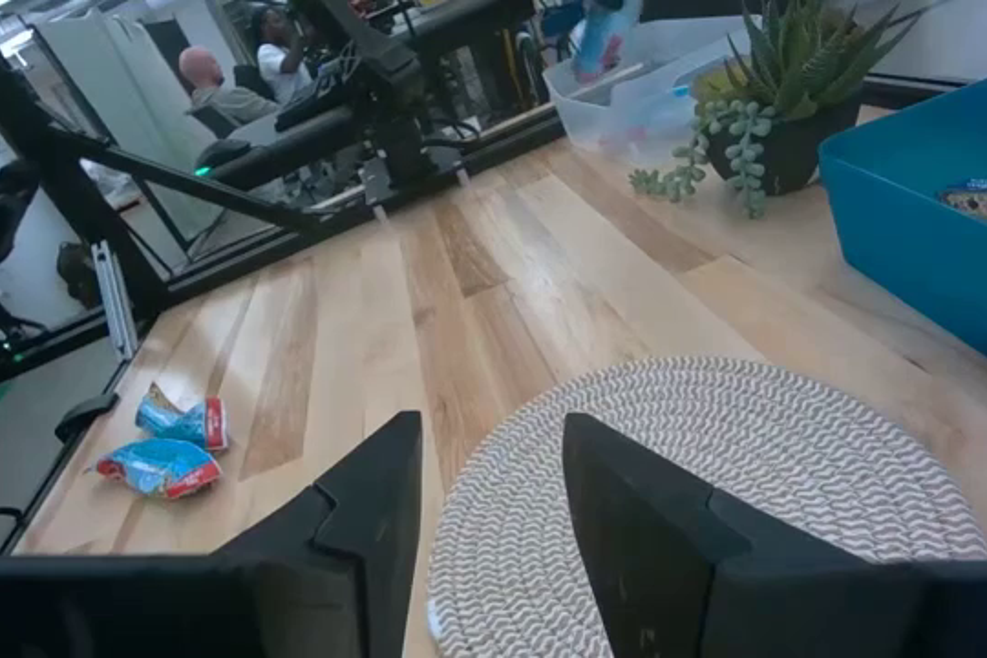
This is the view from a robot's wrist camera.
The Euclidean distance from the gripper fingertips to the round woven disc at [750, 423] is 0.191 m.
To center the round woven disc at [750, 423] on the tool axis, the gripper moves 0.123 m to the right and 0.069 m down.
